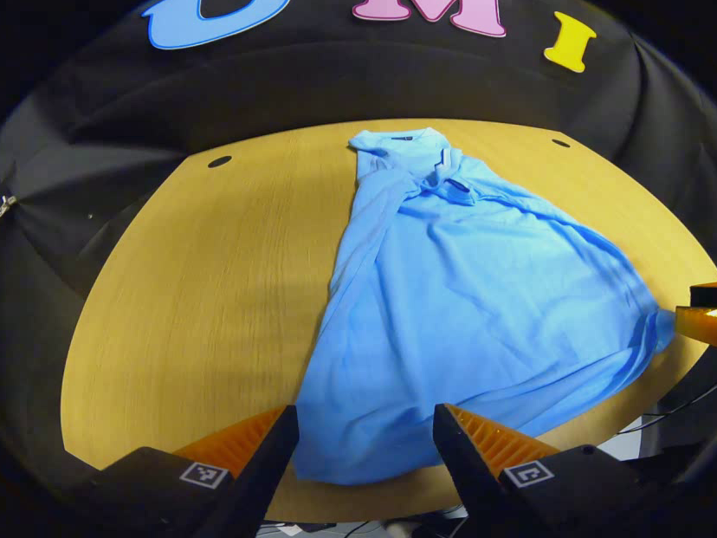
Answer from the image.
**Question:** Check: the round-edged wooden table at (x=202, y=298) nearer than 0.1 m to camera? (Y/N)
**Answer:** N.

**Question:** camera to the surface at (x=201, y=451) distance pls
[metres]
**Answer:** About 0.07 m.

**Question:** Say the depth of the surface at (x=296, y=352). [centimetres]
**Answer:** About 19 cm.

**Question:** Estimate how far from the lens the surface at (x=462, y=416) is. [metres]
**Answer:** About 0.11 m.

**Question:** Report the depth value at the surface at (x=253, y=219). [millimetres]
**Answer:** About 313 mm.

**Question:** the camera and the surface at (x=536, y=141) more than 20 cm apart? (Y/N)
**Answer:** Y.

